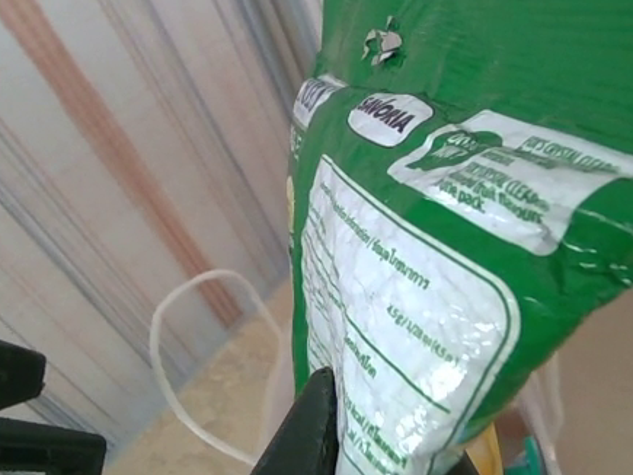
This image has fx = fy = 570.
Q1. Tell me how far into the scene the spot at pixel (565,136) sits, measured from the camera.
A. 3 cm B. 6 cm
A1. B. 6 cm

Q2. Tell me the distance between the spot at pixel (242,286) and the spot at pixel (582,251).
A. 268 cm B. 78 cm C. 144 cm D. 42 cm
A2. B. 78 cm

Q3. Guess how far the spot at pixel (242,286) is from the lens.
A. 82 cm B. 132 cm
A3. A. 82 cm

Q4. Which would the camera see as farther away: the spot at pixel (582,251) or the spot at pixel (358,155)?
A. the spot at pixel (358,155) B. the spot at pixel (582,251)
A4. A. the spot at pixel (358,155)

